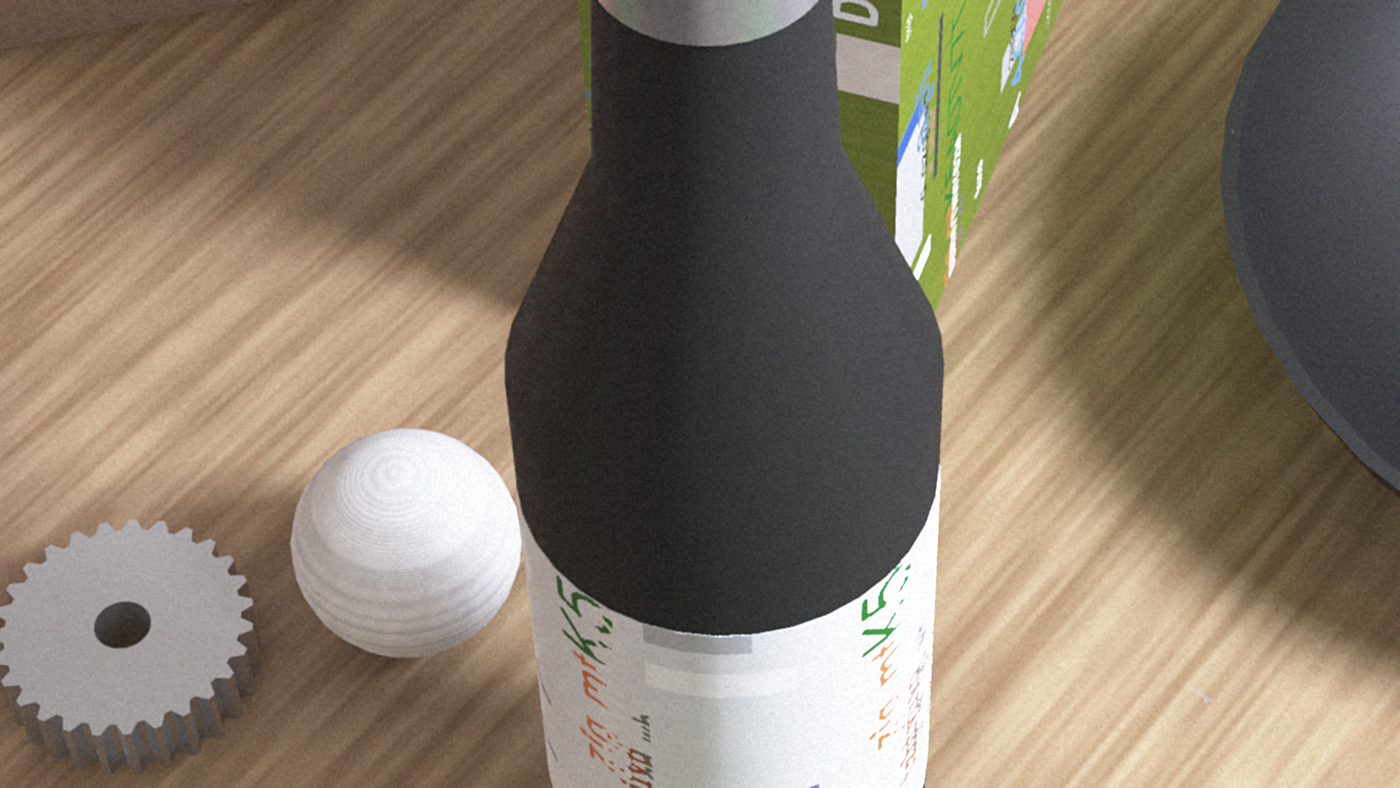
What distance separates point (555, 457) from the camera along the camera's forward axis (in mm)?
450

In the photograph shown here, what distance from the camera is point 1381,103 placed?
0.652 metres

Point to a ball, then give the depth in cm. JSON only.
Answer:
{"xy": [405, 542], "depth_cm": 57.2}

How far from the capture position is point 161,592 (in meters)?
0.595

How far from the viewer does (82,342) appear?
64.8 cm

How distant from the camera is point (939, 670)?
1.955 feet

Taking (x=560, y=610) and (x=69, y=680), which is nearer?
(x=560, y=610)

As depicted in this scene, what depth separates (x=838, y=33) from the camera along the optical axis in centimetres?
55.6

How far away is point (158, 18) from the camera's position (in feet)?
2.296

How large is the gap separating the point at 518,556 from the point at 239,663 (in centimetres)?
5.2

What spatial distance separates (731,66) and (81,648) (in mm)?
235

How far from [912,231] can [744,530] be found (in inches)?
6.64

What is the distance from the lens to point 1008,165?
0.670 meters

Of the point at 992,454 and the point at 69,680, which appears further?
the point at 992,454

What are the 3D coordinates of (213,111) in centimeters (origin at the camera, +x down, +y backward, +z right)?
(-5.7, -68.5, -9.8)

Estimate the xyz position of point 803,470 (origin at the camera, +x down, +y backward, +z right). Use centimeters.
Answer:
(1.0, -44.1, 1.3)

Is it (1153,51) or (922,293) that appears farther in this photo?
(1153,51)
